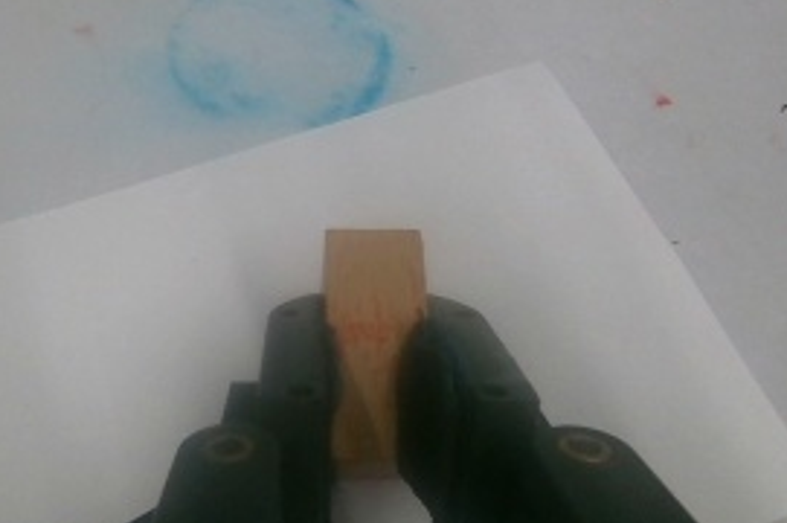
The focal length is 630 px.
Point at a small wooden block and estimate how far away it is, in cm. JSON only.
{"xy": [373, 297], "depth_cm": 9.6}
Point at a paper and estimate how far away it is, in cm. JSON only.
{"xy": [65, 364], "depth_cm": 11.2}
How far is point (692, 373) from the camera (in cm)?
11.7
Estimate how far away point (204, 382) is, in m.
0.112
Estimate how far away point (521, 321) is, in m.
0.119
